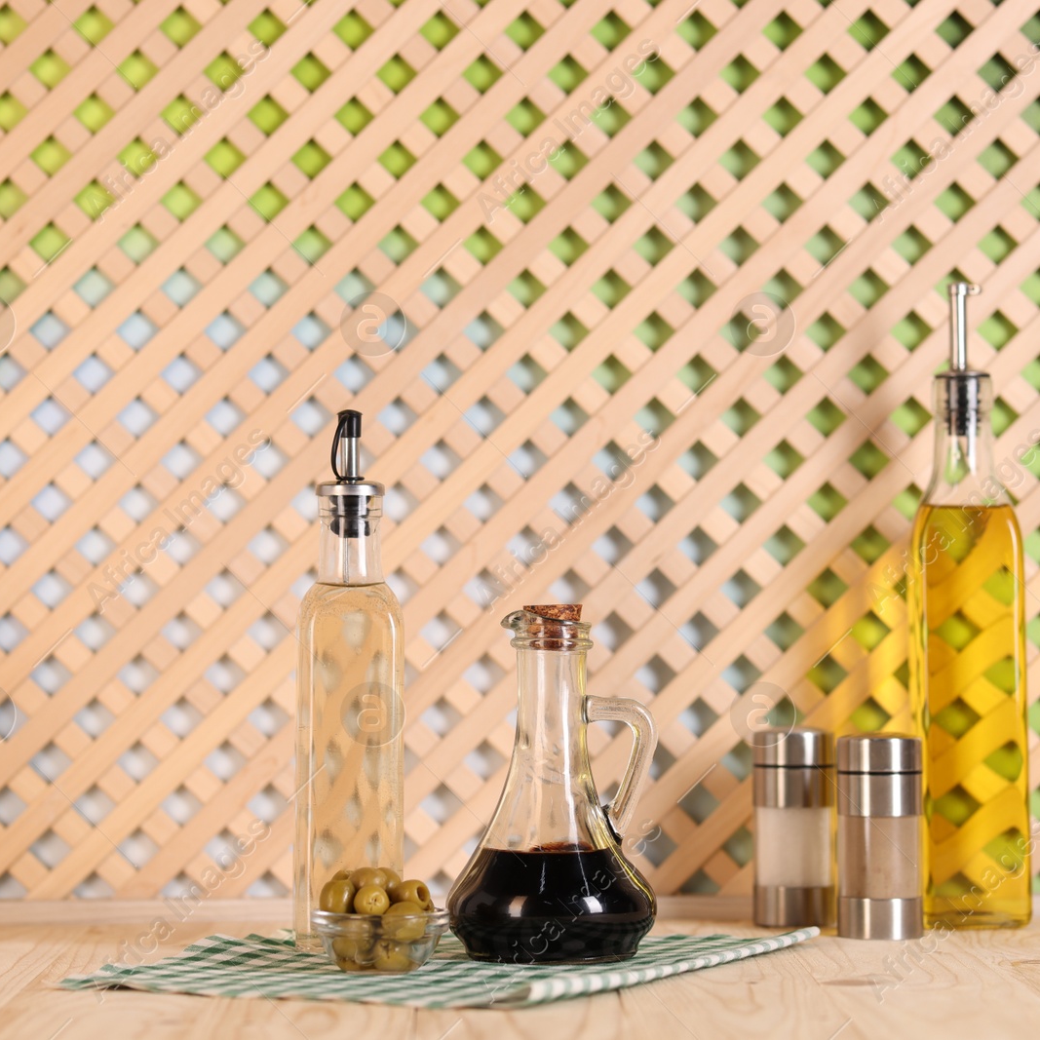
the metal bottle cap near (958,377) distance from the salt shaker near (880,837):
24 cm
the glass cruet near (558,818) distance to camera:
99 cm
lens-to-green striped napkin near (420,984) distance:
92 cm
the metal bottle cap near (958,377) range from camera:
111 cm
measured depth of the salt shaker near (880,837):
105 cm
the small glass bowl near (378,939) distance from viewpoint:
95 cm
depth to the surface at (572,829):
98 cm
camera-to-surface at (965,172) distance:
117 cm
